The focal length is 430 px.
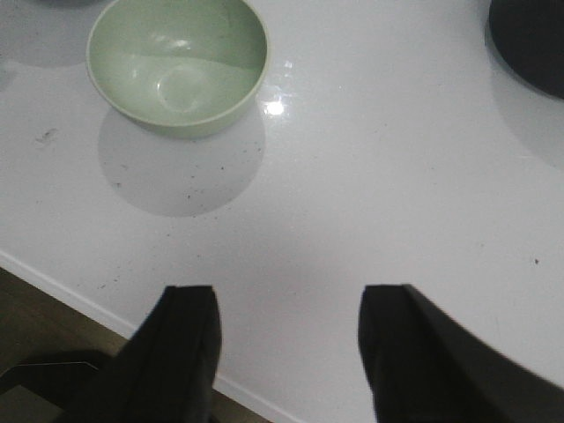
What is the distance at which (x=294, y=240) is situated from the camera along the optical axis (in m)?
0.336

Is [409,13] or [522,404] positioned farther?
[409,13]

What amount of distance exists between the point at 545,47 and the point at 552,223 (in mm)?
146

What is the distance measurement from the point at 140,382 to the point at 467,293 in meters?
0.301

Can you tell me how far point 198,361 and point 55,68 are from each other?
0.371 meters

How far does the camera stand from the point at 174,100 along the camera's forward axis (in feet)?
1.213

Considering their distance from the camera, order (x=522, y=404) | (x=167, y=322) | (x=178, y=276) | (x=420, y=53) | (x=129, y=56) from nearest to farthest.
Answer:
(x=522, y=404) → (x=167, y=322) → (x=178, y=276) → (x=129, y=56) → (x=420, y=53)

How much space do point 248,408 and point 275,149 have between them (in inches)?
7.72

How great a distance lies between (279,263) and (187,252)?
0.231 feet

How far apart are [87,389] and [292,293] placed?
248 millimetres

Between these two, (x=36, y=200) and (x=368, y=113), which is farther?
(x=368, y=113)

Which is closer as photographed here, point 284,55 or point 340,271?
point 340,271

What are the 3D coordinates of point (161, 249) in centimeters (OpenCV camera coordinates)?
(-8.8, 3.7, 32.8)

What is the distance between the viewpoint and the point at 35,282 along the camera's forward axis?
0.316 meters

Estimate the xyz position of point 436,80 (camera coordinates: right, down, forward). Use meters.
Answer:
(0.144, -0.110, 0.399)

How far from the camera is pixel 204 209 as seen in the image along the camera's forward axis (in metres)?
0.341

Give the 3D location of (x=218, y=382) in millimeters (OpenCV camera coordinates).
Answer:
(-41, 123, 296)

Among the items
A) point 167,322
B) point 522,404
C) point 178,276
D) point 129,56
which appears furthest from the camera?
point 129,56

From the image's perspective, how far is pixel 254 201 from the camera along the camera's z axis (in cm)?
34.6

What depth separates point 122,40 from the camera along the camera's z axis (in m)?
0.346

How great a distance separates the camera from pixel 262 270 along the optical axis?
12.83 inches

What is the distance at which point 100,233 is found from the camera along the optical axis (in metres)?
0.330

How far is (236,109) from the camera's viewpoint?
31.3 centimetres
